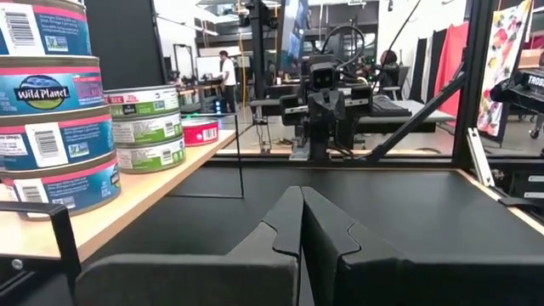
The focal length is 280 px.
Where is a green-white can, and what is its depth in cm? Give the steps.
Location: (154, 157)
Edges: (150, 145), (153, 171)
Span in the image = sqrt((153 - 150)**2 + (171 - 145)**2) = 26 px
Physical span ~ 3.1 cm
Depth = focal length * physical span / span in the image = 280 * 3.1 / 26 = 33.4 cm
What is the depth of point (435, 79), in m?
5.207
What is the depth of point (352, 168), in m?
0.750
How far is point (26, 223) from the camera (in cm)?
22.1
